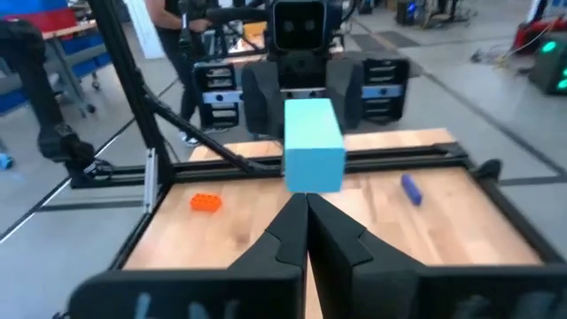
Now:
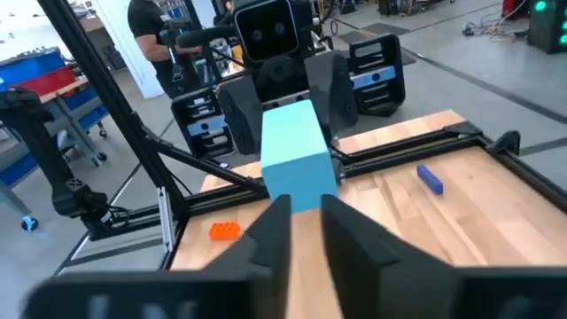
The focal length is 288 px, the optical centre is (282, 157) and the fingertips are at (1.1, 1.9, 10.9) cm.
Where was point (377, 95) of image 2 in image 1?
[380, 107]
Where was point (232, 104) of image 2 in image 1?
[254, 84]
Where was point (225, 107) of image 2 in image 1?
[246, 85]
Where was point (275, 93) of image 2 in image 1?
[292, 83]
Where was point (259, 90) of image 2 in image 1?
[280, 78]
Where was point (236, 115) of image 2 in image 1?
[256, 95]
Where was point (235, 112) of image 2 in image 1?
[255, 92]
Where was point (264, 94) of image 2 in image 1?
[282, 82]
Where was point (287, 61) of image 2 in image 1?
[310, 58]
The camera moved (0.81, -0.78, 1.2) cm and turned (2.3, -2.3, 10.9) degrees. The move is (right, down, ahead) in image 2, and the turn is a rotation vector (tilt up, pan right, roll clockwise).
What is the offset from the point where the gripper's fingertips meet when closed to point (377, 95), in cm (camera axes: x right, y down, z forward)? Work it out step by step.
Same point in image 1: (380, 107)
Lens distortion: small
Without the rotation = (380, 107) rotated by (-2.3, 2.3, -10.9) degrees = (382, 99)
Shift in x = 382 - 377 = 5 px, too small to triangulate
Estimated depth: about 24.8 cm
Right of the camera = (x - centre x) * depth / focal length = (377 - 282) * 24.8 / 288 = 8.2 cm
Down from the camera = (y - centre y) * depth / focal length = (95 - 157) * 24.8 / 288 = -5.3 cm
Offset = (right, down, depth) - fingertips = (8.2, -5.3, 24.8) - (1.1, 1.9, 10.9) = (7.1, -7.2, 13.9) cm
Would closing now pinch that exact spot? no
